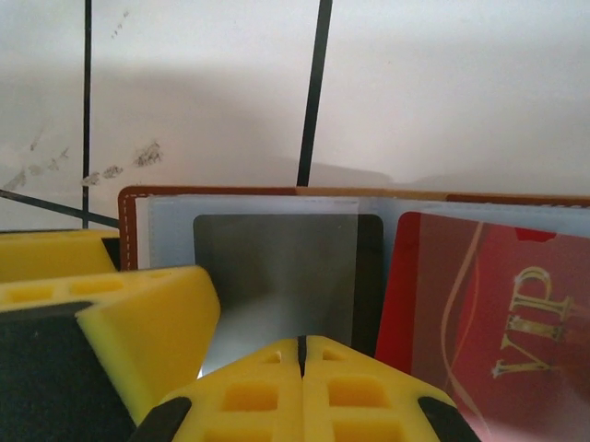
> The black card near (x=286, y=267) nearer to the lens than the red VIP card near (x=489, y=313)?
no
